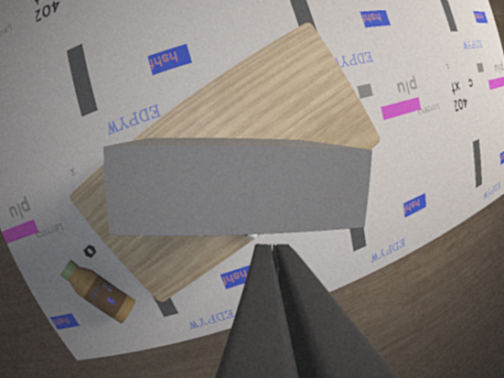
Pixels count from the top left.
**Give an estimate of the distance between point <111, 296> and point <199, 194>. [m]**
0.265

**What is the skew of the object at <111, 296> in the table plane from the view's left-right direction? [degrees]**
40

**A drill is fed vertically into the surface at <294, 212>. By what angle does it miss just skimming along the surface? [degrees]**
90

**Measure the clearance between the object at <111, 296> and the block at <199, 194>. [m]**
0.152

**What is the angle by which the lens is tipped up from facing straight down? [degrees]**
15

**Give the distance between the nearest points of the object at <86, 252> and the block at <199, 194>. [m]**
0.127

